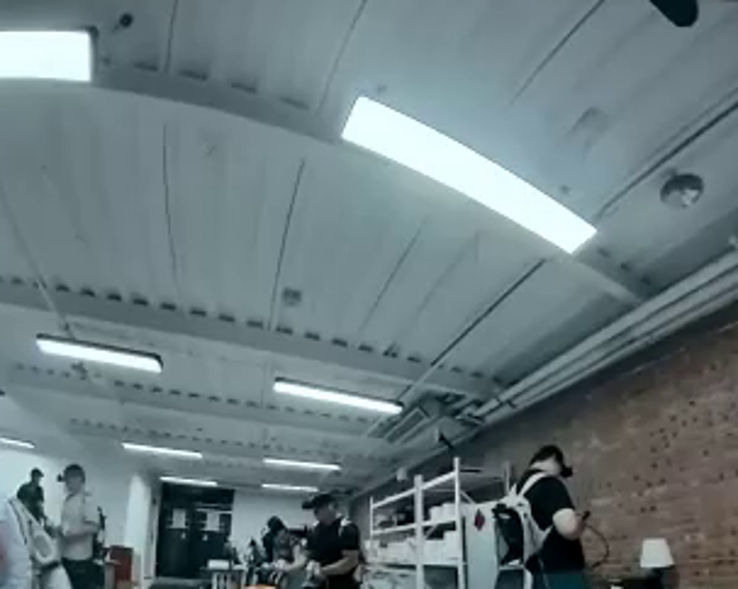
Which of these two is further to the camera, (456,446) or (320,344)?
(456,446)

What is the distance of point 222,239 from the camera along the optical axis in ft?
8.577

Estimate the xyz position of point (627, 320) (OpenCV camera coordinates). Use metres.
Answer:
(1.661, 0.068, 2.056)

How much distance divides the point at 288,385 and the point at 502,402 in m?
1.997

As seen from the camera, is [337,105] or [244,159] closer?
[337,105]

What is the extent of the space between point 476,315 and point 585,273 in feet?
3.384

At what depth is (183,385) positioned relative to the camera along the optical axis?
452.6 centimetres

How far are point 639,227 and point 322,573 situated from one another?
3383mm

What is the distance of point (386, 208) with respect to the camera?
2.262 m

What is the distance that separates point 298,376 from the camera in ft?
13.456

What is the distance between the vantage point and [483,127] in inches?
69.22

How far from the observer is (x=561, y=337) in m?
2.964

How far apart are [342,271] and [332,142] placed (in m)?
1.101

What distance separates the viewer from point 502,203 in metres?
1.598

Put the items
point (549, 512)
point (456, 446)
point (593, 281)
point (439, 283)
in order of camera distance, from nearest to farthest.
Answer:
point (549, 512)
point (593, 281)
point (439, 283)
point (456, 446)

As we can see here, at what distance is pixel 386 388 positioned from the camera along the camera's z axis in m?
4.131

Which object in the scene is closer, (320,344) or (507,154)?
(507,154)

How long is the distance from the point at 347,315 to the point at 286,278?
573 mm

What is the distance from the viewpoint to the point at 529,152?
179.1 cm

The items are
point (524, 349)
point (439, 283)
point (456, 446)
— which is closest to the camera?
point (439, 283)

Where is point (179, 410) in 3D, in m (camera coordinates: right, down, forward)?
(-2.471, 1.283, 4.651)

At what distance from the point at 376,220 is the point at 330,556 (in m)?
2.522

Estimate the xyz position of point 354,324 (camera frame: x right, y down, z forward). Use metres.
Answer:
(-0.125, 0.250, 3.230)
